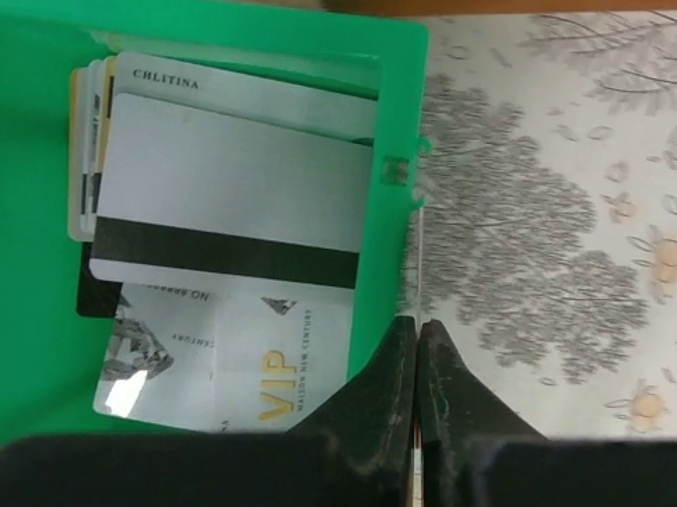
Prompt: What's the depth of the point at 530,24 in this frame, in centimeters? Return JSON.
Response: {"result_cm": 21.0}

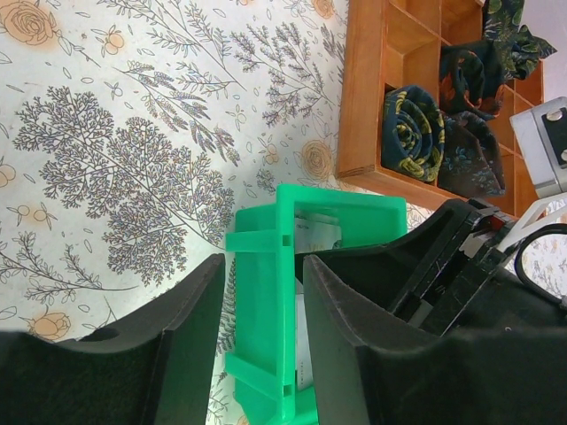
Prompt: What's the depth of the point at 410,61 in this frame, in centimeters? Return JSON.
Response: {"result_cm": 43.2}

